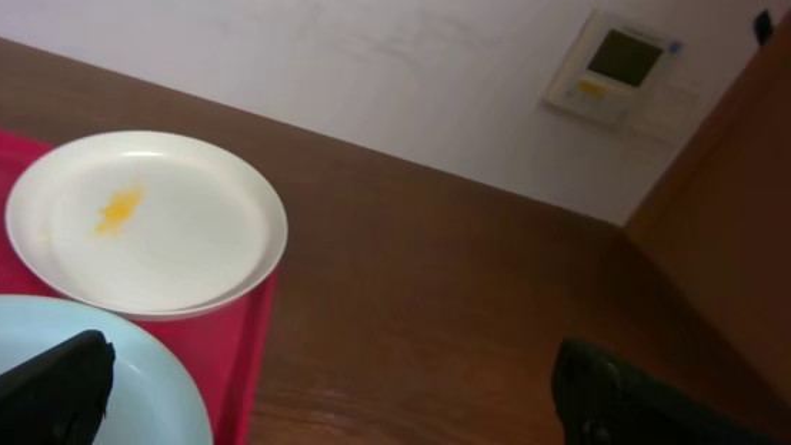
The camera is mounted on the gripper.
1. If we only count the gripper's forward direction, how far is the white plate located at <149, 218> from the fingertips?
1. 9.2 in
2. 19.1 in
1
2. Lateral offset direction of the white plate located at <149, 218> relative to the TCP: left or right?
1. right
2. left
2
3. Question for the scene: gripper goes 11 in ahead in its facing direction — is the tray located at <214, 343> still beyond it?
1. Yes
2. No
2
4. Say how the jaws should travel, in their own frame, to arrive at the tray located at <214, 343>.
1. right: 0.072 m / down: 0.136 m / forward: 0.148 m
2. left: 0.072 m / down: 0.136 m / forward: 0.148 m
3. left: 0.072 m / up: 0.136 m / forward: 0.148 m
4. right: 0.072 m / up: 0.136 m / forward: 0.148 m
2
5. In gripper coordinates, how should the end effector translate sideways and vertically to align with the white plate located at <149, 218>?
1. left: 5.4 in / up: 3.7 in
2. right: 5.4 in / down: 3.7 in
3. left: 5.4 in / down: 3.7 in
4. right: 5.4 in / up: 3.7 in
3
